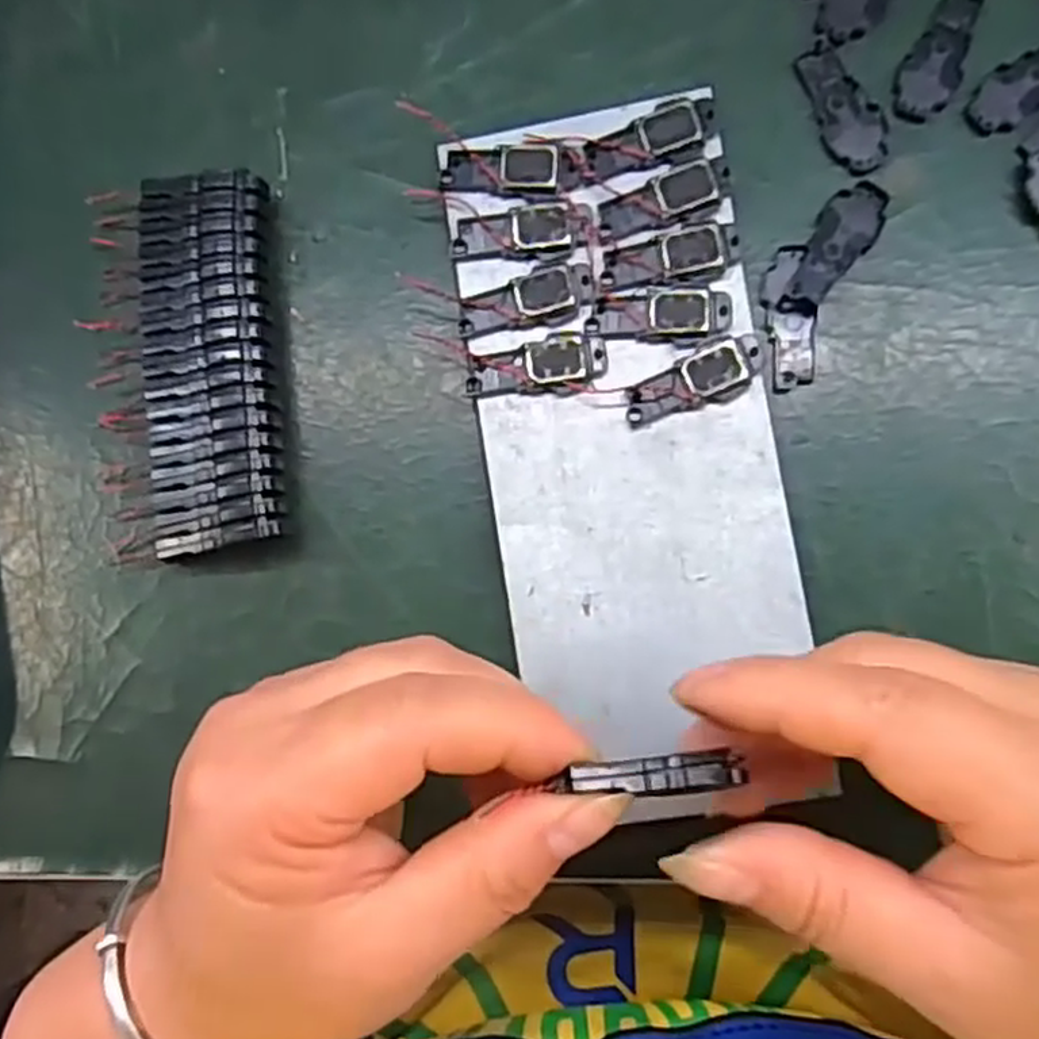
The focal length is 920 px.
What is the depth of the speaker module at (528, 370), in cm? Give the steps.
Edges: (470, 369), (606, 362)
Actual span ≈ 3.8 cm
Apparent span = √((606 − 470)² + (369 − 362)²) = 136 px
Distance = focal length × actual span / apparent span = 920 × 3.8 / 136 = 25.7 cm
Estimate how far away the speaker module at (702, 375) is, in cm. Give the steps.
Edges: (627, 404), (758, 359)
Actual span ≈ 3.8 cm
Apparent span = √((758 − 627)² + (404 − 359)²) = 139 px
Distance = focal length × actual span / apparent span = 920 × 3.8 / 139 = 25.2 cm
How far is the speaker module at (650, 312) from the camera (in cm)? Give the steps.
Edges: (590, 316), (732, 315)
Actual span ≈ 3.9 cm
Apparent span = √((732 − 590)² + (316 − 315)²) = 142 px
Distance = focal length × actual span / apparent span = 920 × 3.9 / 142 = 25.3 cm
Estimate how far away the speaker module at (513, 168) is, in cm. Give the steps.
Edges: (440, 176), (584, 166)
Actual span ≈ 4.1 cm
Apparent span = √((584 − 440)² + (176 − 166)²) = 144 px
Distance = focal length × actual span / apparent span = 920 × 4.1 / 144 = 26.2 cm
